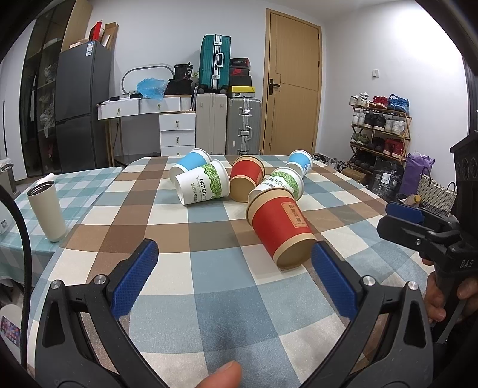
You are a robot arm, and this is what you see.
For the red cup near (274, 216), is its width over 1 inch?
yes
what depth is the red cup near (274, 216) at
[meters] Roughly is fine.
I'd say 0.21 meters.
